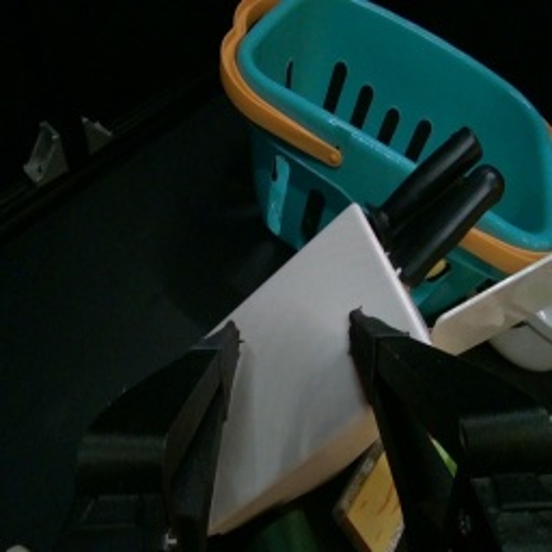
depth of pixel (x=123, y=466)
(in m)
It's 0.070 meters away.
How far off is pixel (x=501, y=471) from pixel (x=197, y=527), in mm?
Roughly 79 millimeters in a straight line.
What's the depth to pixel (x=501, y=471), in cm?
6.9 centimeters or so.
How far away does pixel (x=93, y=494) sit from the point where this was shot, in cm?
Close to 7.0 centimeters.
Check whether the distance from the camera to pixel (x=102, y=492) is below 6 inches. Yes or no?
Yes.
